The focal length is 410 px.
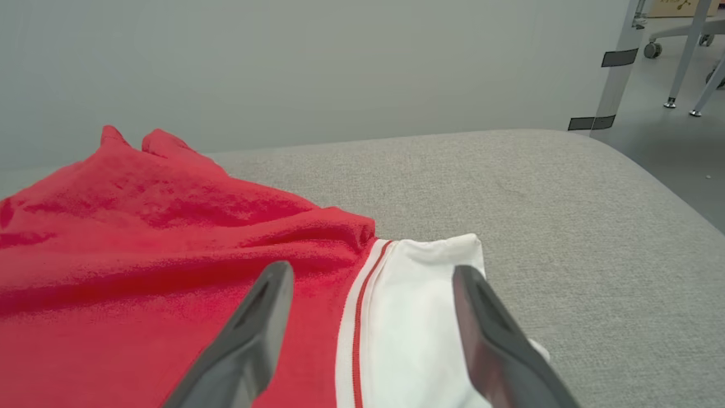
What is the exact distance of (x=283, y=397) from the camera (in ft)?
0.596

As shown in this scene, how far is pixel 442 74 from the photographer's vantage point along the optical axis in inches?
22.71

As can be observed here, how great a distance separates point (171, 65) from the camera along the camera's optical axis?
57.5 centimetres

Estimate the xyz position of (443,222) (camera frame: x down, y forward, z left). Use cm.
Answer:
(1.4, 29.7, -6.0)

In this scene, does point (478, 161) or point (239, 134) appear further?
point (239, 134)

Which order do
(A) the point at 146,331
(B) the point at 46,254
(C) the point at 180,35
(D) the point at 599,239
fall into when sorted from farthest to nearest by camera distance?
(C) the point at 180,35
(D) the point at 599,239
(B) the point at 46,254
(A) the point at 146,331

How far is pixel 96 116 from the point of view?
0.620 m

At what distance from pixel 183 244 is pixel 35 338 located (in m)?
0.094

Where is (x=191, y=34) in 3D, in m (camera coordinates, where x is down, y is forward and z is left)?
(-0.227, 0.551, 0.230)

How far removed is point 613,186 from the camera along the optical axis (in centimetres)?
34.2

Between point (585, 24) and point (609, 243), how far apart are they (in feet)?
1.267

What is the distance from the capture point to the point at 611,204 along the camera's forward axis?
31.8 cm

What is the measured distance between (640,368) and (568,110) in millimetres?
492

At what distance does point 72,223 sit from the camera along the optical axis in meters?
0.286

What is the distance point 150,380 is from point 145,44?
0.516 metres

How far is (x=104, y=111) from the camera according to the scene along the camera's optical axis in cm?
61.5

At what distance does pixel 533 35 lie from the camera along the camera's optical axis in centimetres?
54.6

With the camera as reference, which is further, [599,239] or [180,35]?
[180,35]

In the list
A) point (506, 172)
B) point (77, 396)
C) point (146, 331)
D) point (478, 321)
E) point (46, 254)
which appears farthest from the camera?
point (506, 172)

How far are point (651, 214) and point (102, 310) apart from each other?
1.269 ft

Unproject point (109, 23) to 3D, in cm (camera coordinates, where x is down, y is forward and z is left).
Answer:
(-24.1, 54.3, 33.7)

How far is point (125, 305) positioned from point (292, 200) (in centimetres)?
11.9

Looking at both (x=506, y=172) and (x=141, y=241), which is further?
(x=506, y=172)
